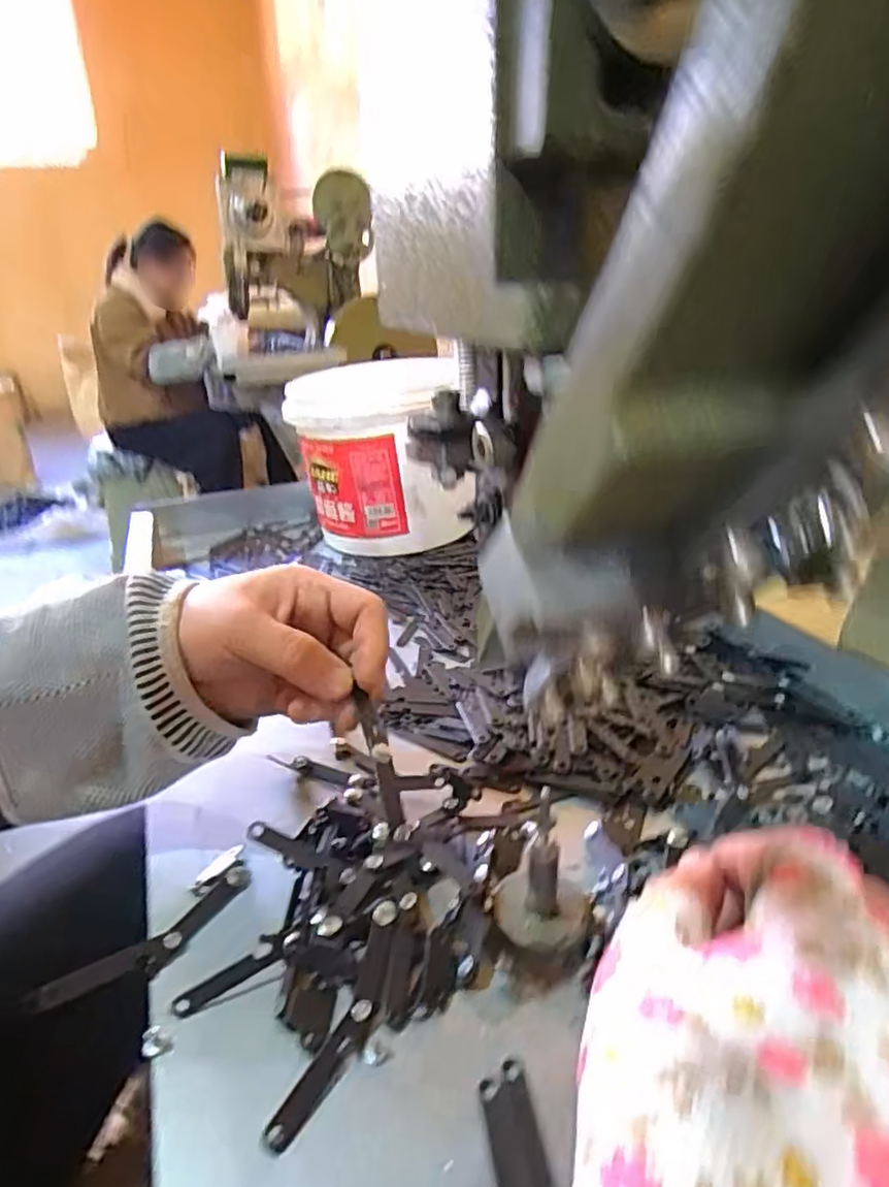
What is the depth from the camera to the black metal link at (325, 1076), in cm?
23.7
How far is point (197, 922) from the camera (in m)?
0.293
